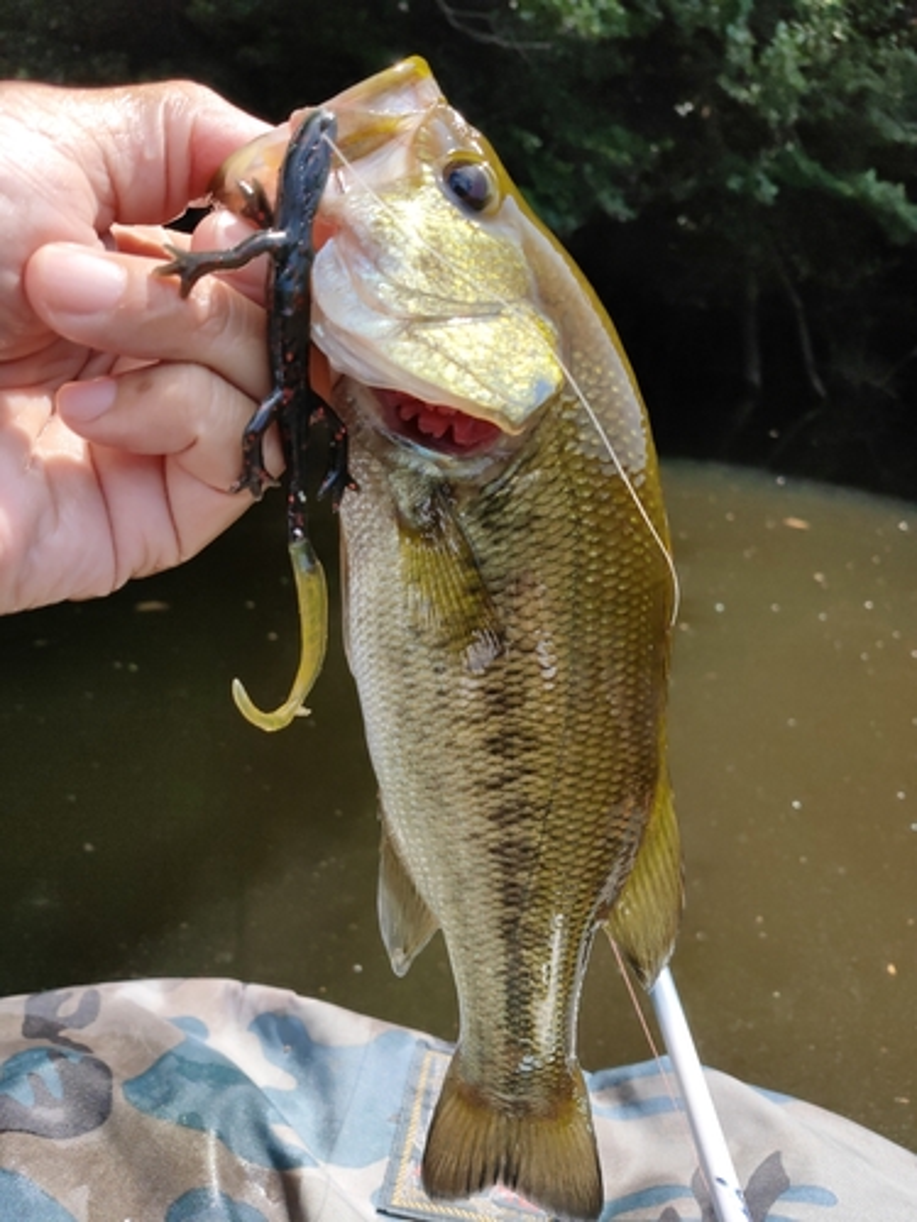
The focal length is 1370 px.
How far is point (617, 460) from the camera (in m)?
0.321
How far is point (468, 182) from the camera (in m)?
0.304
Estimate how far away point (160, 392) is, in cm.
31.4
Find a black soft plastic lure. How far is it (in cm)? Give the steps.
Position in the image: (284, 375)
Edge pixels: (289, 722), (304, 120)
Size in pixels = √((304 − 289)² + (722 − 120)²) = 602 px
Actual size ≈ 12.5 cm
Distance = focal length × actual size ÷ size in pixels = 1370 × 12.5 ÷ 602 = 28.4 cm
